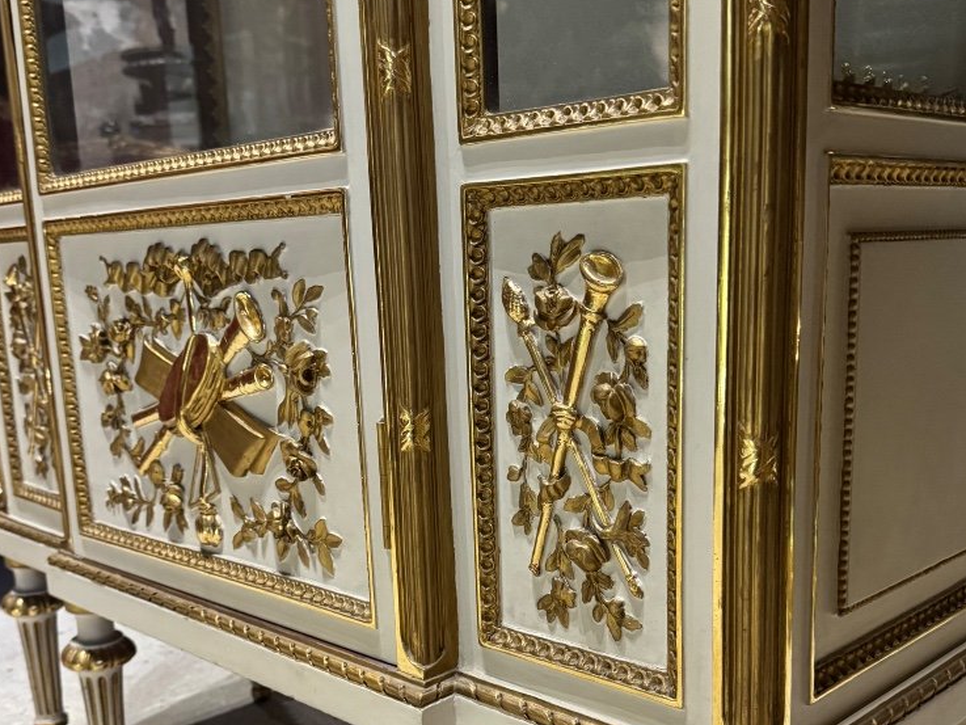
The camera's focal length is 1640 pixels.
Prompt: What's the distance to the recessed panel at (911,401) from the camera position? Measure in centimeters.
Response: Roughly 104.8 cm.

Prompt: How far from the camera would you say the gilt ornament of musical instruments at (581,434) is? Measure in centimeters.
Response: Roughly 103.1 cm.

